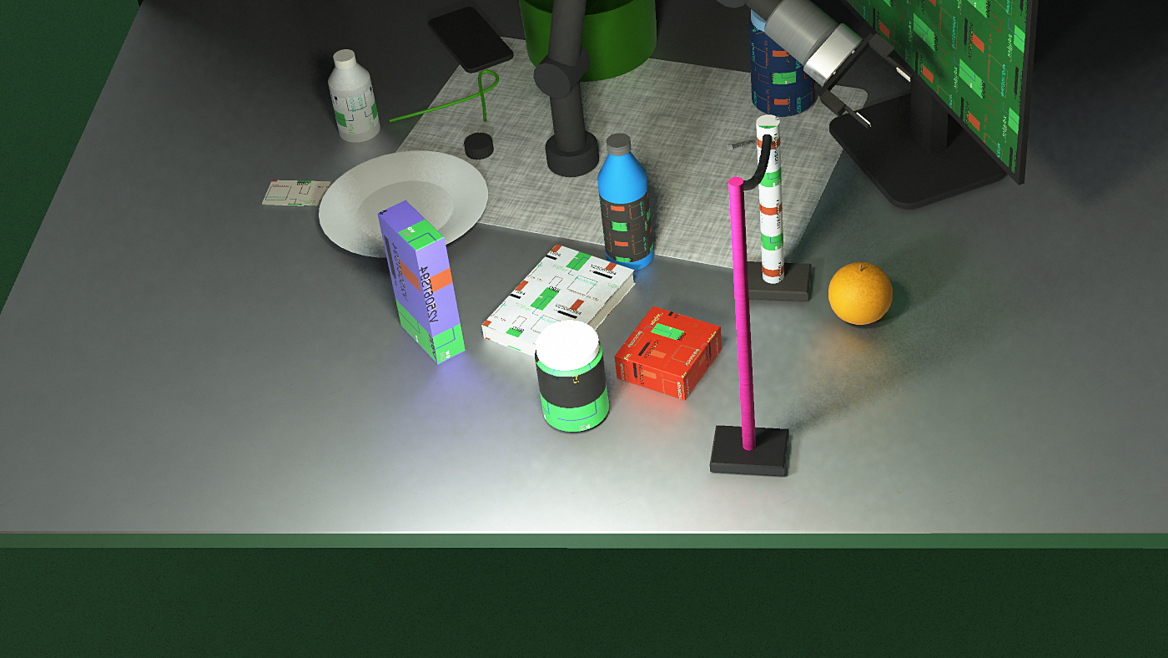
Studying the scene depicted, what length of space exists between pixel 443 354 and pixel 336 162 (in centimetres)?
46.3

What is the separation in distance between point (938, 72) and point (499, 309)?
63.5 cm

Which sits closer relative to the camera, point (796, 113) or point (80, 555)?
point (796, 113)

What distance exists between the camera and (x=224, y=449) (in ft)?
7.52

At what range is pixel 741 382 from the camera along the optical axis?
211.9cm

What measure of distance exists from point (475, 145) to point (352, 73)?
199 millimetres

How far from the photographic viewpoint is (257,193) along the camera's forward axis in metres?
2.66

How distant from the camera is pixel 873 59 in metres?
2.76

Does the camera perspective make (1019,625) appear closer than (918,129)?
No

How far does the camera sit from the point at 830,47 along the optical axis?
2330 millimetres

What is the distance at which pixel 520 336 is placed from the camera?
7.736 ft

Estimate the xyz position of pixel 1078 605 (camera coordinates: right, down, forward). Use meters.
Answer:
(0.764, 0.428, 2.963)

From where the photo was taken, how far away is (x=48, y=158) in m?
4.10

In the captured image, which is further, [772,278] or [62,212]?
[62,212]

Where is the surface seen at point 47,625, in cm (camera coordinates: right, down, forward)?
(-87.6, 48.3, 313.1)

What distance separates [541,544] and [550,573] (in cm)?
96.2

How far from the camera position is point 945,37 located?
238.9 cm
